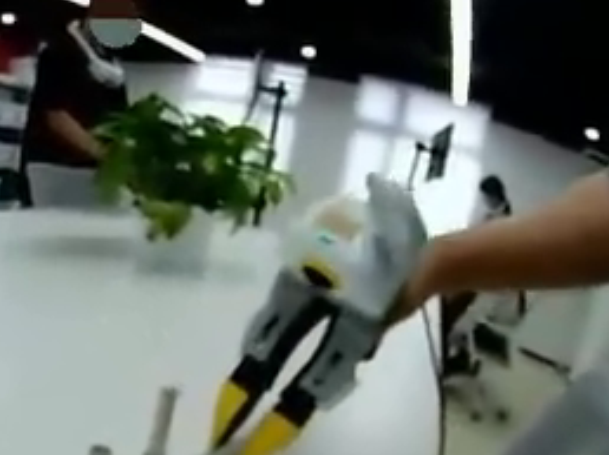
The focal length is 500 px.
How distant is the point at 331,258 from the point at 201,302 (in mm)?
497

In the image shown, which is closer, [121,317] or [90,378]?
[90,378]

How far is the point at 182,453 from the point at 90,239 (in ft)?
2.792

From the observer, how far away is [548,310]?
4.395 meters

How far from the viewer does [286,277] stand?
34.4 cm

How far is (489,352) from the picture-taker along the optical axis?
11.441 ft

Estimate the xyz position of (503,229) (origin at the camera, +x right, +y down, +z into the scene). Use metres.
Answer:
(0.162, -0.008, 0.387)

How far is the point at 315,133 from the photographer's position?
5.086m

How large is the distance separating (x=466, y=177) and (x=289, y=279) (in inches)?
184.53

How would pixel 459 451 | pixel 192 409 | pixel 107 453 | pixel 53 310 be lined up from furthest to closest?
pixel 459 451 → pixel 53 310 → pixel 192 409 → pixel 107 453

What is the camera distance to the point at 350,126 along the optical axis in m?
5.008

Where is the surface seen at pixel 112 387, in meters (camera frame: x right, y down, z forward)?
(-0.164, 0.136, 0.391)

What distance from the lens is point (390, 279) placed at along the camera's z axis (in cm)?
28.9

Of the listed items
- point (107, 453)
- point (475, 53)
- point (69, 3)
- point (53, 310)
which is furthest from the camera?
point (69, 3)

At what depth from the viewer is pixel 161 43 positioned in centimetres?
534.9

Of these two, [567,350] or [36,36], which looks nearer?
[567,350]

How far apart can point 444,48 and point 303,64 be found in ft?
4.793

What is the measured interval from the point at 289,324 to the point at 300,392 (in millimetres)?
47

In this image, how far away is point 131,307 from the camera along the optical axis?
24.78 inches

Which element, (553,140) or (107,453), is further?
(553,140)

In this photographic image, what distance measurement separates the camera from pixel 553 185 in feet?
14.771

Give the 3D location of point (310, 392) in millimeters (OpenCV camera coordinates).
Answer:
(6, 103, 306)

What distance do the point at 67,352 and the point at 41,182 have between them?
1175 millimetres
